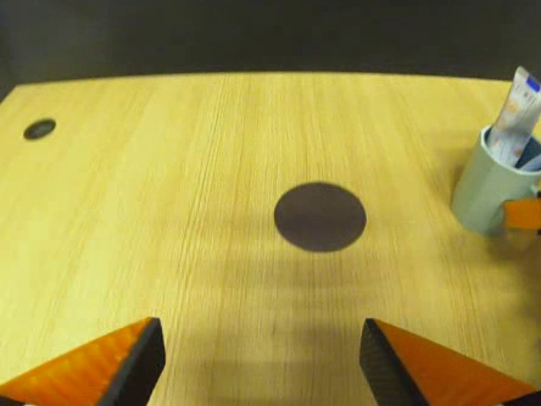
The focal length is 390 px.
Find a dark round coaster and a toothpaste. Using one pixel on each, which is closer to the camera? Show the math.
Dark round coaster: pixel (319, 215), depth ≈ 36.0 cm
Toothpaste: pixel (509, 135), depth ≈ 28.7 cm
Compare the depths: 28.7 < 36.0
Closer to the camera: toothpaste
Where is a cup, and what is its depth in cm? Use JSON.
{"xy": [492, 181], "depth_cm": 29.9}
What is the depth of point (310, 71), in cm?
56.3
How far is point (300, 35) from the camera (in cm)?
52.3
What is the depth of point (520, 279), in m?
0.29
